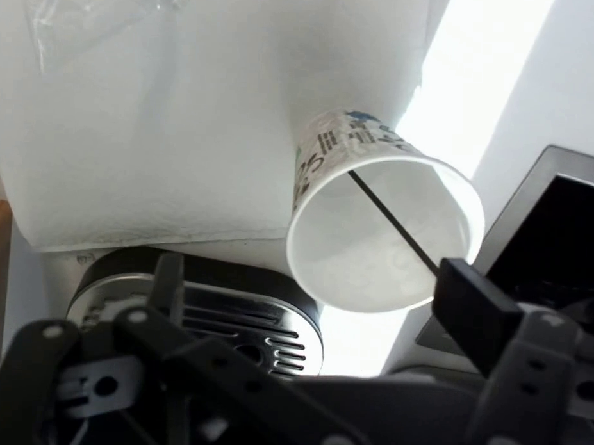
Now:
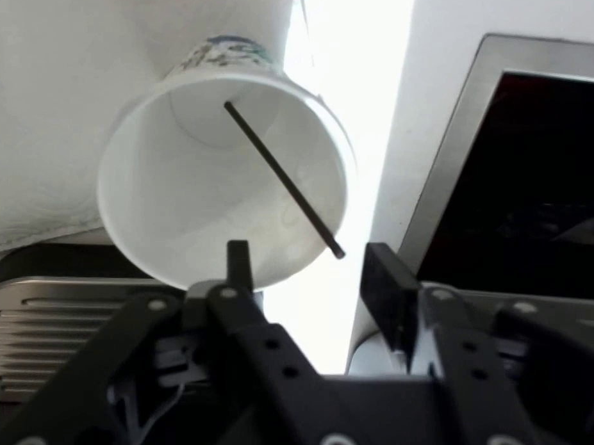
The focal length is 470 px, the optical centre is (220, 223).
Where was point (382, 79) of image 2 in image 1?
[464, 164]
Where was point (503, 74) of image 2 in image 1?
[556, 177]
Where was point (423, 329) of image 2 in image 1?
on the gripper
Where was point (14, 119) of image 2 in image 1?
[164, 142]
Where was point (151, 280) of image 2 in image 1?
[244, 293]
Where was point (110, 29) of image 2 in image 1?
[266, 89]
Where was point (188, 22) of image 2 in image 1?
[328, 95]
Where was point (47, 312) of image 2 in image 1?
hidden
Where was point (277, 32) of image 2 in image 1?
[393, 115]
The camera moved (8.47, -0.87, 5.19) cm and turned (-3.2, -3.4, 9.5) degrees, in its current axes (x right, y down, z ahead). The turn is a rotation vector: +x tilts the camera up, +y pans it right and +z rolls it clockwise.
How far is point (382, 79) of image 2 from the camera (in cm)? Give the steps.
In image 1: (464, 164)
Lens distortion: small
With the camera's turn undone = (464, 164) rotated by (3.2, 3.4, -9.5) degrees = (487, 91)
Disparity in x = 487 - 382 = 105 px
Pixels from centre = 487 - 220 = 267 px
Depth = (focal length * move right - pixels from centre * move ahead) / disparity = (470 * 8.47 - 267 * 5.19) / 105 = (3980.9 - 1385.73) / 105 = 2595.17 / 105 = 24.7 cm
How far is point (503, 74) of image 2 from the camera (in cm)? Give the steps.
In image 1: (556, 177)
Lens distortion: small
With the camera's turn undone = (556, 177) rotated by (3.2, 3.4, -9.5) degrees = (589, 87)
Disparity in x = 589 - 503 = 86 px
Pixels from centre = 589 - 220 = 369 px
Depth = (focal length * move right - pixels from centre * move ahead) / disparity = (470 * 8.47 - 369 * 5.19) / 86 = (3980.9 - 1915.11) / 86 = 2065.79 / 86 = 24.0 cm
